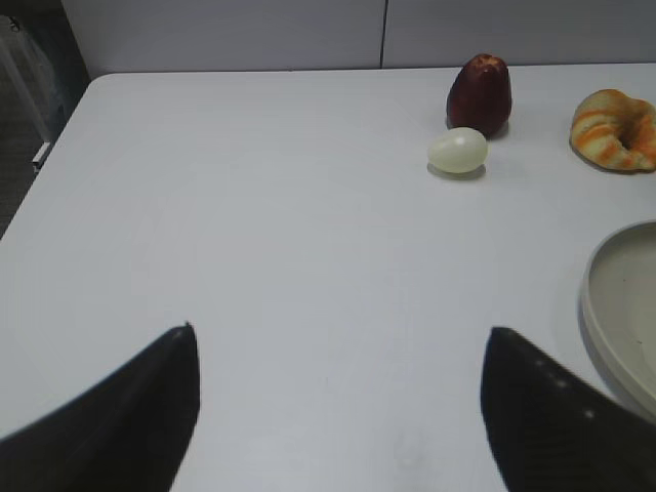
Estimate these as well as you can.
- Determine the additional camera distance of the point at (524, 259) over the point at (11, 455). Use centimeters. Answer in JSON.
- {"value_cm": 36.9}
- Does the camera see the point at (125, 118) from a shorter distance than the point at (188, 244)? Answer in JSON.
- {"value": false}
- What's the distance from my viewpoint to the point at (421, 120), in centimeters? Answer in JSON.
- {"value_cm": 59.5}
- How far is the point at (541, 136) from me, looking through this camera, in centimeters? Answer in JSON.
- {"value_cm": 56.8}
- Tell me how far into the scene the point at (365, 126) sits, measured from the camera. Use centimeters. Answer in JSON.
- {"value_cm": 58.8}
